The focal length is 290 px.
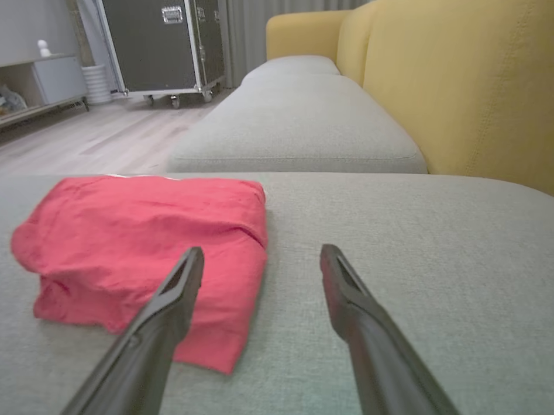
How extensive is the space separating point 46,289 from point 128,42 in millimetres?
2782

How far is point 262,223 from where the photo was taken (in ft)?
0.782

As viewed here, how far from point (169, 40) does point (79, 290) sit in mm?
2676

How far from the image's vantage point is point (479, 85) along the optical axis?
50.1cm

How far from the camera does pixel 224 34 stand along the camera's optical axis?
3283mm

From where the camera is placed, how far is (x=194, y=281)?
9.2 cm

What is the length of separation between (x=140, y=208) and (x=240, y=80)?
364.5cm

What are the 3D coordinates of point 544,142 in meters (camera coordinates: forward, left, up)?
(0.486, -0.431, 0.104)

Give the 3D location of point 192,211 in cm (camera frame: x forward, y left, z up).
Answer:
(21.7, 6.5, -0.3)

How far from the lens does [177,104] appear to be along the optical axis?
102.44 inches

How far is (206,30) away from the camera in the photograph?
261.2cm

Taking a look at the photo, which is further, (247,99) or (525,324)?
(247,99)

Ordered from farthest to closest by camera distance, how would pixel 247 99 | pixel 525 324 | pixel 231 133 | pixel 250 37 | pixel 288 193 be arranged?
pixel 250 37 > pixel 247 99 > pixel 231 133 > pixel 288 193 > pixel 525 324

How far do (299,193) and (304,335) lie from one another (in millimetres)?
198

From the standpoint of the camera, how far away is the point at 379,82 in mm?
1132

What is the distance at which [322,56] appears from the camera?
7.875 ft

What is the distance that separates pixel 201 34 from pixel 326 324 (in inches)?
111.47

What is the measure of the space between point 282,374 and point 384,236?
16.3 cm

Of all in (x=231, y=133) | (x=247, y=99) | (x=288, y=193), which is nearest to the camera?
(x=288, y=193)

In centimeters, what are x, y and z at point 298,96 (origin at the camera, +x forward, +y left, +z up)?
(92.1, -6.4, 33.8)

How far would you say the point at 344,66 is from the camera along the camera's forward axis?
6.313 ft

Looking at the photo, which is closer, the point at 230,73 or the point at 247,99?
the point at 247,99

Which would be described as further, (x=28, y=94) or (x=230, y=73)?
(x=230, y=73)
